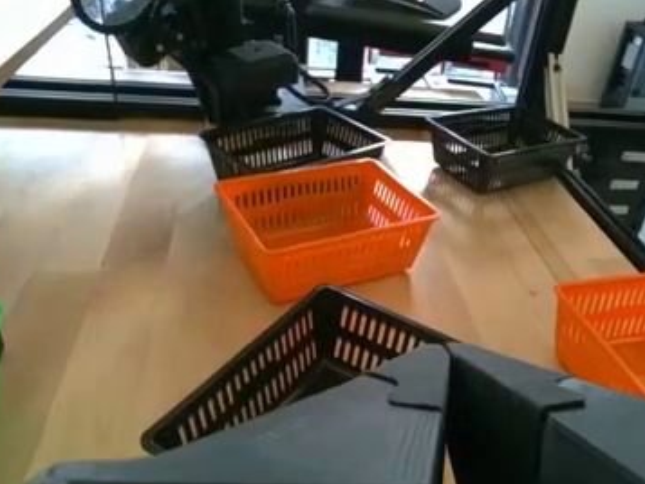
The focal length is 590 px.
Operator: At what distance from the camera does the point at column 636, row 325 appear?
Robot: 43.8 centimetres.
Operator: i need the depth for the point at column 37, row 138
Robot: 62.4 centimetres.
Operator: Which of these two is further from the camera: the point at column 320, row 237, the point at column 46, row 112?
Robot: The point at column 46, row 112.
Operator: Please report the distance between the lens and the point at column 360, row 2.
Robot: 119.6 centimetres.
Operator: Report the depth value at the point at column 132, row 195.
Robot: 54.7 centimetres.
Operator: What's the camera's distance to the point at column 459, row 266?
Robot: 50.8 centimetres.
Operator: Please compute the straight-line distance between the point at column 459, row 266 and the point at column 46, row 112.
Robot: 48.3 centimetres.
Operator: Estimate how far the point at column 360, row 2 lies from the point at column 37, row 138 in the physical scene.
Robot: 77.6 centimetres.
